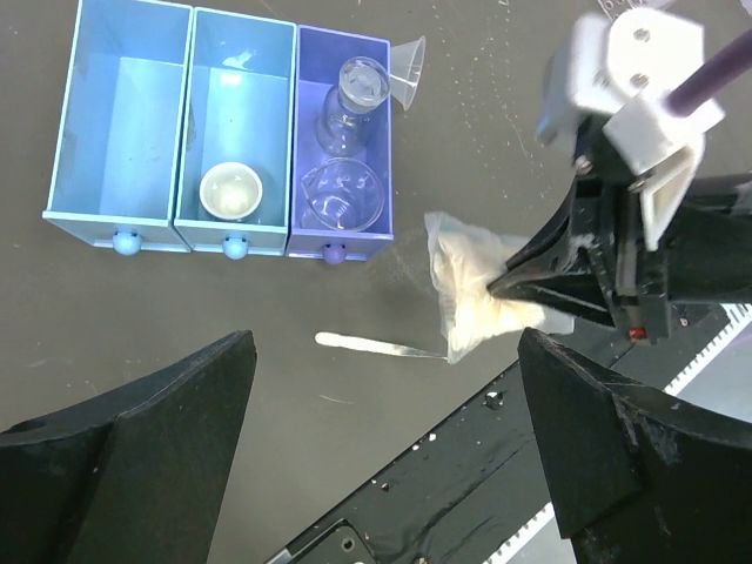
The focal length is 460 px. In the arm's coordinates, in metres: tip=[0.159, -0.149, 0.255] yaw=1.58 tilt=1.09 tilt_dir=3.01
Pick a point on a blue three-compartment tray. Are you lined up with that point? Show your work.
Blue three-compartment tray: pixel (190, 119)
Going straight down, the gripper lands at: (315, 363)
Offset right in the picture ~ -0.100 m
Offset up in the picture ~ 0.170 m
Picture right, in the arm's axes = (cos(yaw), sin(yaw)) = (cos(1.58), sin(1.58)) = (-0.009, 1.000)
Picture up, in the arm's axes = (-sin(yaw), cos(yaw)) = (-1.000, -0.009)
Move = offset right * picture right + offset up * picture up = -0.100 * (-0.009, 1.000) + 0.170 * (-1.000, -0.009) = (-0.169, -0.102) m
Goal = tip + move = (0.159, -0.149) + (-0.169, -0.102) = (-0.010, -0.251) m
Length of the move = sqrt((-0.169)**2 + (-0.102)**2) = 0.197 m
Lined up (within 0.02 m)? 0.197 >= 0.02, so no
